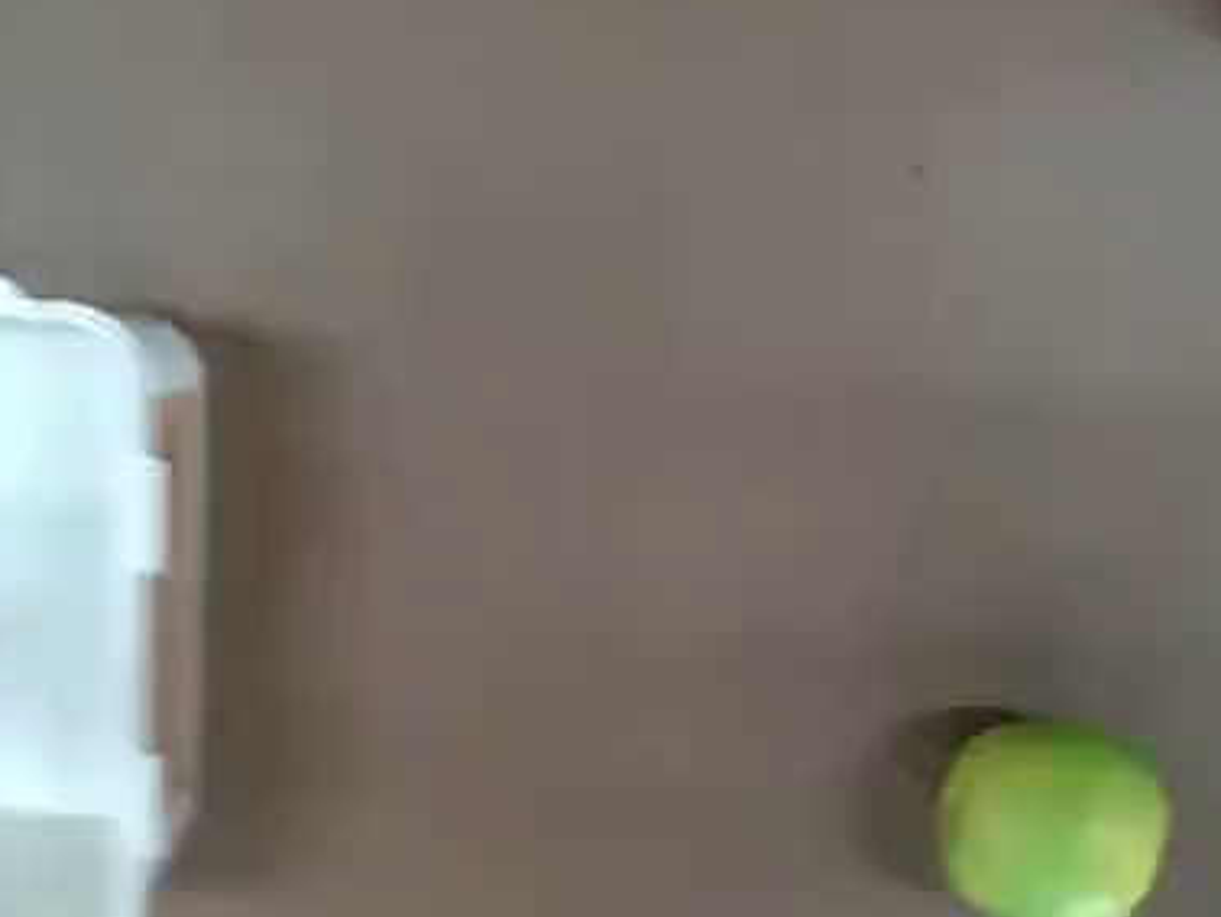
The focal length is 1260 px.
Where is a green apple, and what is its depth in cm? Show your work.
Pixel: (1054, 827)
Opposite edges: (934, 823), (1170, 823)
Size in the image = 1170 - 934 = 236 px
Real size ~ 8.3 cm
Depth = focal length * real size / size in the image = 1260 * 8.3 / 236 = 44.3 cm
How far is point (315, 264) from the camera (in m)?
0.469
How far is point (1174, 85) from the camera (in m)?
0.459
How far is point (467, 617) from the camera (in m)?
0.501
